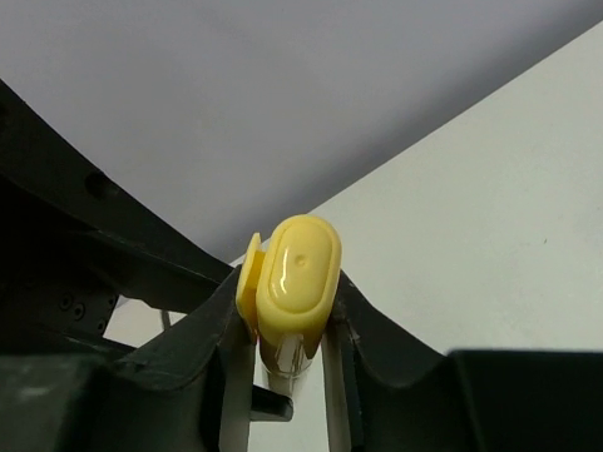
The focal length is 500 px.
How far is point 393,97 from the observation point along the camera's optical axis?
575mm

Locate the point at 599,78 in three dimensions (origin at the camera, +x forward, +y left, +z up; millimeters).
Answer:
(524, -317, 158)

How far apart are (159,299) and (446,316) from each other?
34.5 cm

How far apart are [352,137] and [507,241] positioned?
0.218 m

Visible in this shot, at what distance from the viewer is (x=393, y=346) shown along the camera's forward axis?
8.4 centimetres

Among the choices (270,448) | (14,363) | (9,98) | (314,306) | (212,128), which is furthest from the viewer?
(212,128)

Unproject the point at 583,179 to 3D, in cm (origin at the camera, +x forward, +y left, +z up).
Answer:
(47.1, -26.7, 4.4)

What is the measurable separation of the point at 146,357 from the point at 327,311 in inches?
1.58

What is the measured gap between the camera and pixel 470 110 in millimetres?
579

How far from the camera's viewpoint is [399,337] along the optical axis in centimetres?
8.9

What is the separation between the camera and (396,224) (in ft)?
1.772

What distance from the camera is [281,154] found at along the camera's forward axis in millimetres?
576

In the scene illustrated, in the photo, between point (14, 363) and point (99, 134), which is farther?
point (99, 134)

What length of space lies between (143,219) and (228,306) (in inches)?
2.13

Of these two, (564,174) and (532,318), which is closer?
(532,318)

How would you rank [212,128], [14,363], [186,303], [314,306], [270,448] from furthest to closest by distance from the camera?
1. [212,128]
2. [270,448]
3. [186,303]
4. [314,306]
5. [14,363]

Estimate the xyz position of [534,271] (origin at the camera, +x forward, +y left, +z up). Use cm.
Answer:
(44.5, -20.7, -4.0)

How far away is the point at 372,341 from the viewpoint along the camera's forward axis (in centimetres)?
8.7

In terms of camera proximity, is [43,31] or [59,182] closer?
[59,182]

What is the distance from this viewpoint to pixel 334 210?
593 millimetres

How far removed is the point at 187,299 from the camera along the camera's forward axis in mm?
166

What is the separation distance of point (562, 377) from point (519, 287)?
448mm

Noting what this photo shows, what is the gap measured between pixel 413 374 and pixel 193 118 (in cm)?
47.3
